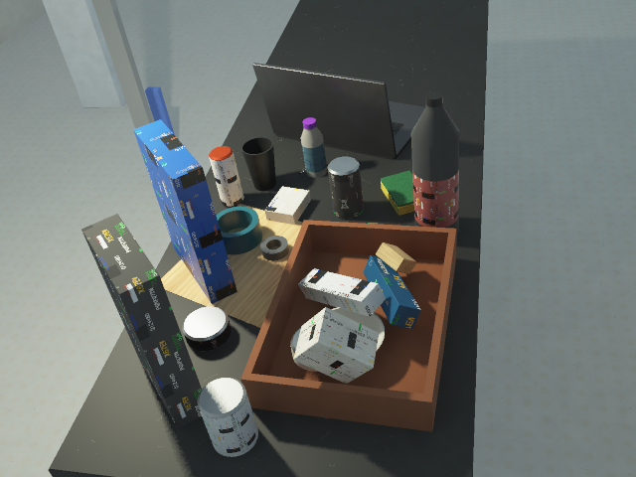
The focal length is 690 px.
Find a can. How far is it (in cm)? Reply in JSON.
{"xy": [227, 176], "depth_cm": 151.8}
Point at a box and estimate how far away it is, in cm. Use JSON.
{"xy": [336, 346], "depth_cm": 101.9}
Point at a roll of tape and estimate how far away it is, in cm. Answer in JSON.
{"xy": [239, 221], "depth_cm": 150.1}
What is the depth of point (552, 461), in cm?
200.0
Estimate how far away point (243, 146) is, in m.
1.571
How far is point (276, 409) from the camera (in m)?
1.128
